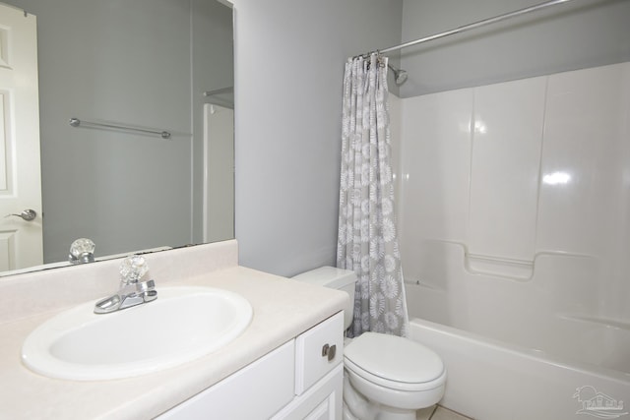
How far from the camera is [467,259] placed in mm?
2207

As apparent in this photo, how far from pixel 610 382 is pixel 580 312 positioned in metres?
0.85

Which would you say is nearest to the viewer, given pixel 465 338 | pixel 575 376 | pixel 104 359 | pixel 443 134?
pixel 104 359

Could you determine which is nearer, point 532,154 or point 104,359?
point 104,359

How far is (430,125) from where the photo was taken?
7.73ft

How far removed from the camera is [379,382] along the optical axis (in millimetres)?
1162

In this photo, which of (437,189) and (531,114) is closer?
(531,114)

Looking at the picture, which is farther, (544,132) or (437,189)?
(437,189)

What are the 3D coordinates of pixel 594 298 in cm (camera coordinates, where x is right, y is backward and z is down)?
(165, -179, 52)

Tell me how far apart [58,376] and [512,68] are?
2718mm

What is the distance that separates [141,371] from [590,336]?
7.56 ft

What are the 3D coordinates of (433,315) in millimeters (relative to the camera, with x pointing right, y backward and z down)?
(889, -2277, 789)

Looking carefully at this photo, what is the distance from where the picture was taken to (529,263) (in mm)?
2002

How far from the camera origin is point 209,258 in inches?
45.1

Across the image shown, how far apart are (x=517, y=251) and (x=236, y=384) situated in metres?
2.09

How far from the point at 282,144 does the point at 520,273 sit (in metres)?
1.80

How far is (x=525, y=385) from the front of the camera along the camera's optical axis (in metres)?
1.29

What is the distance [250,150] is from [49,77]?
0.68m

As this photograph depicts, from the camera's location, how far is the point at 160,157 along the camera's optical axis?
1.08 m

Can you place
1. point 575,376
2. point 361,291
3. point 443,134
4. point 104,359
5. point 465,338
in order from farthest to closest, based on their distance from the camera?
point 443,134 > point 361,291 > point 465,338 > point 575,376 > point 104,359

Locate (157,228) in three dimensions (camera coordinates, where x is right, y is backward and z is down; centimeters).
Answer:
(-54, -105, 6)

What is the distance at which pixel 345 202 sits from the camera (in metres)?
1.82

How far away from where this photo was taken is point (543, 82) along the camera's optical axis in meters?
1.93
